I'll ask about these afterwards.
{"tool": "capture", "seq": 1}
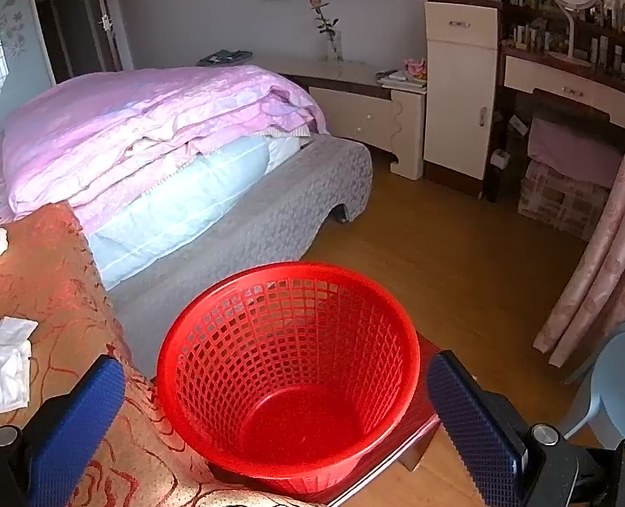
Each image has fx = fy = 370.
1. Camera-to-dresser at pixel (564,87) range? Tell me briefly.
Looks like 91.2 cm.
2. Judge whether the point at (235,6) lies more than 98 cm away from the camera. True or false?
true
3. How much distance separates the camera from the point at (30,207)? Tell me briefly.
It's about 60.7 cm away.
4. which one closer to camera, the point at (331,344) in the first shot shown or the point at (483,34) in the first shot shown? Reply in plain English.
Going with the point at (331,344) in the first shot shown.
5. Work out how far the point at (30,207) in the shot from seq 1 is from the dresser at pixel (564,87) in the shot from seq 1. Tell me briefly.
Looks like 149.6 cm.
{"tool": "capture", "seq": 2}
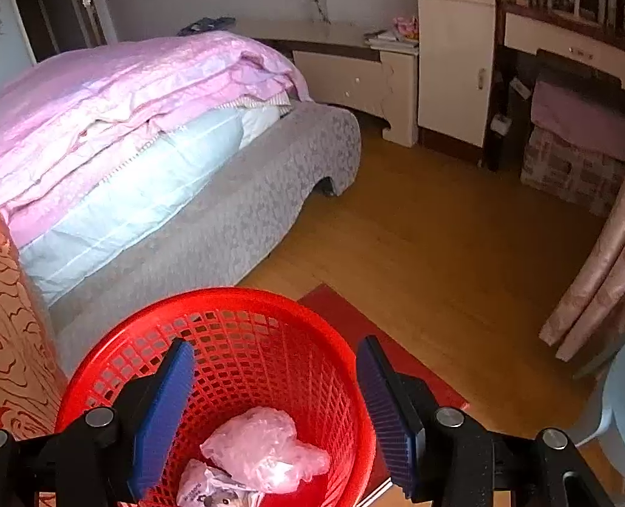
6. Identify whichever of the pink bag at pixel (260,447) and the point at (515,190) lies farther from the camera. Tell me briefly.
It's the point at (515,190).
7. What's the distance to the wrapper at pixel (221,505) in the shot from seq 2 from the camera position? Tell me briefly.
27.3 cm, roughly.
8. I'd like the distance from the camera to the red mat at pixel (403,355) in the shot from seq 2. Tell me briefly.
Approximately 40.9 cm.
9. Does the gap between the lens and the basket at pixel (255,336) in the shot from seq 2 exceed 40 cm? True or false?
false
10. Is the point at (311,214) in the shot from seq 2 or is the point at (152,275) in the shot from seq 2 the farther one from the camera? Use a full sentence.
I'd go with the point at (311,214) in the shot from seq 2.
